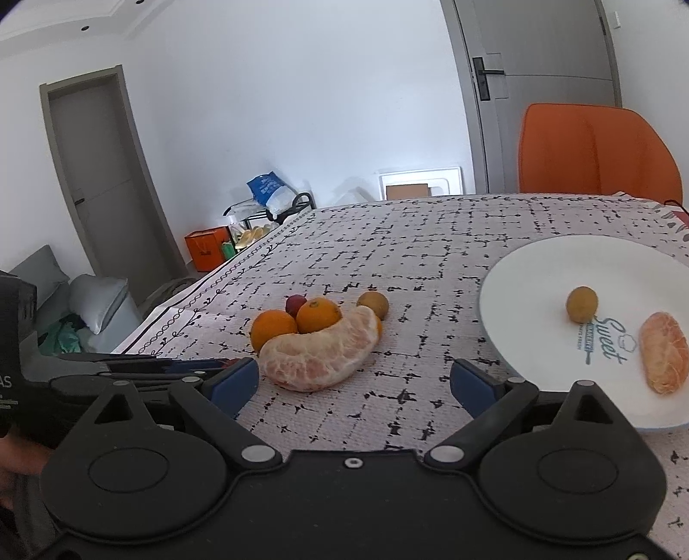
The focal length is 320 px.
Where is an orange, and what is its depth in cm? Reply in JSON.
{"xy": [319, 313], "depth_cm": 24.7}
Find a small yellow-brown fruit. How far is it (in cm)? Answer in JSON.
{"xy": [582, 302], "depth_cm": 18.8}
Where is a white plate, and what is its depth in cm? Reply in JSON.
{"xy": [560, 261], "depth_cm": 23.1}
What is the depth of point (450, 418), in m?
0.168
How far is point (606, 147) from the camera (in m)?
0.549
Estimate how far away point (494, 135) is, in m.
1.406
